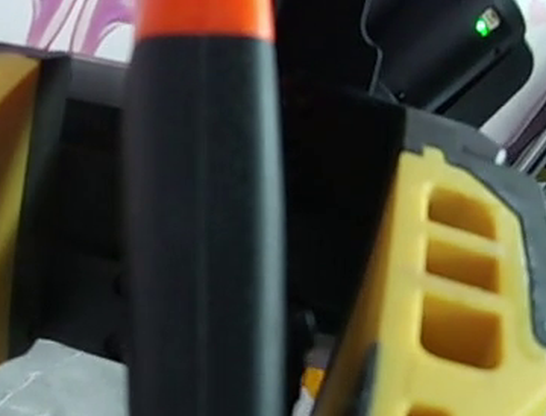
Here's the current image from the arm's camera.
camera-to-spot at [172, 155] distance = 6 cm
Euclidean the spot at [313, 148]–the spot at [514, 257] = 5 cm
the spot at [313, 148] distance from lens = 12 cm
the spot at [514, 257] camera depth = 8 cm
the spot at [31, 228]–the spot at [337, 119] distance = 6 cm
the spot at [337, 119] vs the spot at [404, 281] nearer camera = the spot at [404, 281]
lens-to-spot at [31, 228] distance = 11 cm
